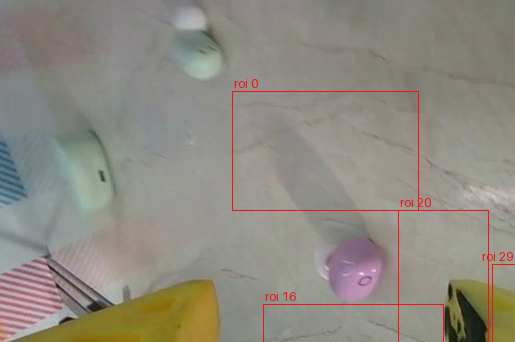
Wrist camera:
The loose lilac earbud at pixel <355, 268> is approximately 1.9 centimetres in width.
